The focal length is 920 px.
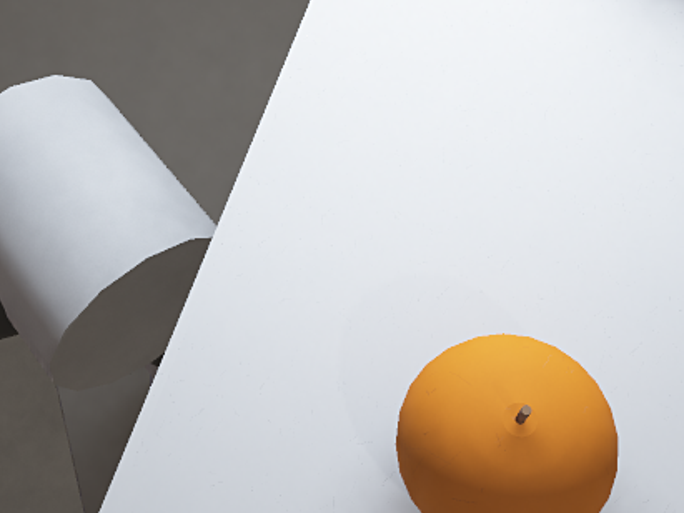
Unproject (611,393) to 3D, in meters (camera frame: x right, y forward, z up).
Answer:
(0.086, 0.299, -0.044)

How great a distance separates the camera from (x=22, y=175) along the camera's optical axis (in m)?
0.42

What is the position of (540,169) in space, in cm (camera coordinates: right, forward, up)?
(7.0, 33.1, 3.1)

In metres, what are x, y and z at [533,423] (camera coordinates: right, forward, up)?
(0.049, 0.238, -0.043)

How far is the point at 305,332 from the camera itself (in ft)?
1.01

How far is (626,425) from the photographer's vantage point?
0.29 m

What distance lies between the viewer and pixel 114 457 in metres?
0.80

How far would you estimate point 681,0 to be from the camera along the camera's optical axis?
358mm

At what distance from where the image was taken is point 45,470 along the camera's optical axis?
59.24 inches

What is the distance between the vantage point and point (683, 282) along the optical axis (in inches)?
12.32

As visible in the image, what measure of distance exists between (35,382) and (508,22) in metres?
1.38

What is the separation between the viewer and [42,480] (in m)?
1.50

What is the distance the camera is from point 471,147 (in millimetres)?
335

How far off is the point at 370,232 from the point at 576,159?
0.08m
